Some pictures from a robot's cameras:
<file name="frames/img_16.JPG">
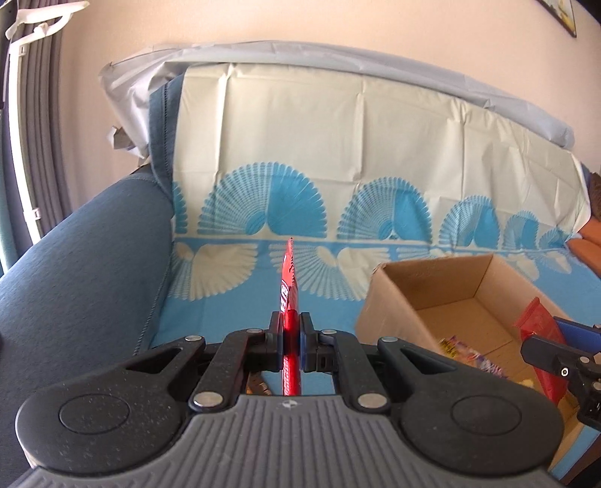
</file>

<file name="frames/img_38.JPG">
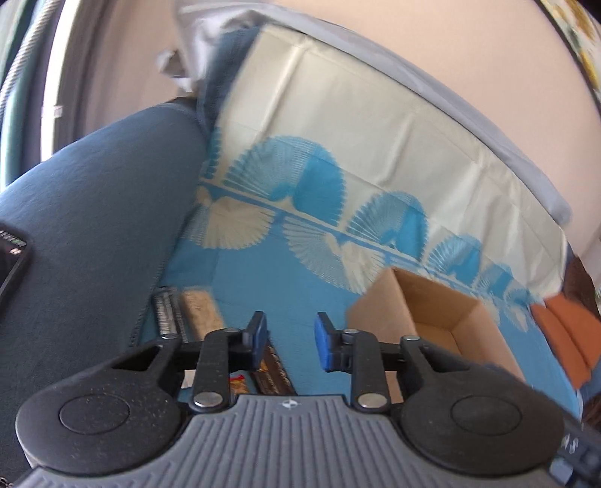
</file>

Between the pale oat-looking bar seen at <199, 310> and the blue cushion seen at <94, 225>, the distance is eighteen centimetres.
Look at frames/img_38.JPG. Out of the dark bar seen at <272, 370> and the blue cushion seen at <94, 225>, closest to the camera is the blue cushion.
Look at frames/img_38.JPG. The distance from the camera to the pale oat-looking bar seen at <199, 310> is thirty-three centimetres.
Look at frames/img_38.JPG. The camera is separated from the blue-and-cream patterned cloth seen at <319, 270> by fifty-six centimetres.
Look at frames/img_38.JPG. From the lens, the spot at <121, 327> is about nineteen centimetres away.
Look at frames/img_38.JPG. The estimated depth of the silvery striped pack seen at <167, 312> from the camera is thirty-three centimetres.
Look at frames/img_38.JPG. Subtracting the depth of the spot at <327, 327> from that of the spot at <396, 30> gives forty-five centimetres.
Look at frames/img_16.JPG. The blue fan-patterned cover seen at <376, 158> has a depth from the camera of sixty centimetres.
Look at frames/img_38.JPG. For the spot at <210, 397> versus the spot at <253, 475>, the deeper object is the spot at <210, 397>.
